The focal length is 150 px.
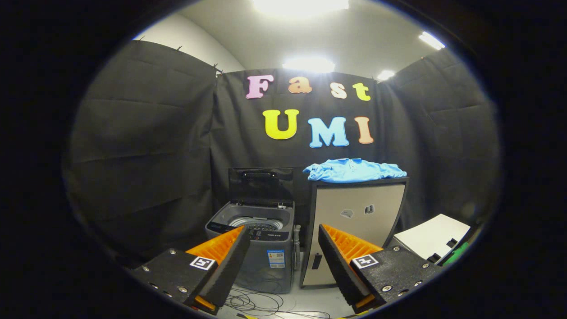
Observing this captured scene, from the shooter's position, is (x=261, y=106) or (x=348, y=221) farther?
(x=261, y=106)

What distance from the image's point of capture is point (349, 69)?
7.291 feet

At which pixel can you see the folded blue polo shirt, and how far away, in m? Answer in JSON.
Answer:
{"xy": [352, 170], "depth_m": 0.513}

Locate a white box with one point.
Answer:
(431, 235)

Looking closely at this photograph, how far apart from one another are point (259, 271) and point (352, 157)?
122.9 cm

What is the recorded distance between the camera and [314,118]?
1.305m

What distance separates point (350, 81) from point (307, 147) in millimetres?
1057

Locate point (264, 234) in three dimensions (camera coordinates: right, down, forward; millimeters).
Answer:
(-68, 304, 461)

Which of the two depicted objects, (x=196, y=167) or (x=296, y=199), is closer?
(x=196, y=167)

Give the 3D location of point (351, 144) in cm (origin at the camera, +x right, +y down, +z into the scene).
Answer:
(62.6, -16.6, 126.0)

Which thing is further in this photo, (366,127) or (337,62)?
(337,62)

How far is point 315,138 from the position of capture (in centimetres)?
129.5

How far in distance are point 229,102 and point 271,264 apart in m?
1.350

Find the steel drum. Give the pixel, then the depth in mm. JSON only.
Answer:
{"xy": [255, 222], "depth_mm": 709}

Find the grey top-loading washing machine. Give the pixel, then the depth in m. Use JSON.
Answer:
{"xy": [254, 243], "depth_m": 0.402}

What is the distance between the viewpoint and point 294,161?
128.4 centimetres

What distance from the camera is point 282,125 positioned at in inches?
51.40

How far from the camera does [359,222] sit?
0.432 metres

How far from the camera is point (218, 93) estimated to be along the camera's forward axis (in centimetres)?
111.9

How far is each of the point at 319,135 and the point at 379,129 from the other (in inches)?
26.07

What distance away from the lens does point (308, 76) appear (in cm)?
131.9
